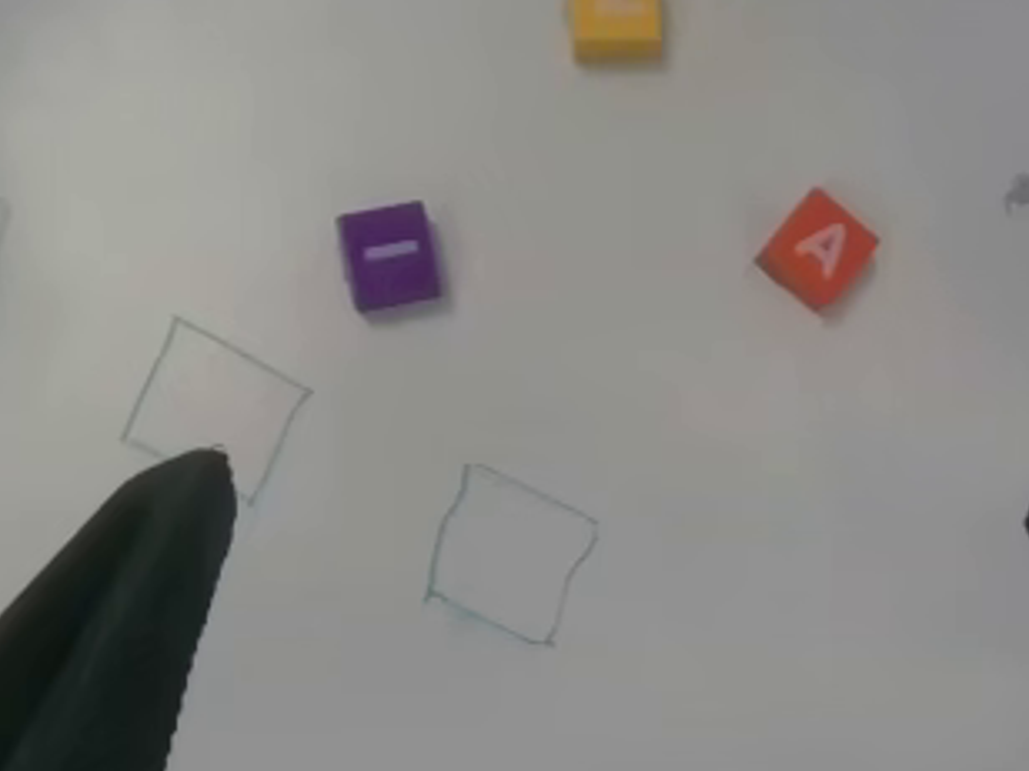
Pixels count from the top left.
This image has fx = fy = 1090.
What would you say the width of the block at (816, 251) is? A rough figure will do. I'd say 1 inch.
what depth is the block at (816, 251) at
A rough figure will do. The block at (816, 251) sits about 15 inches away.
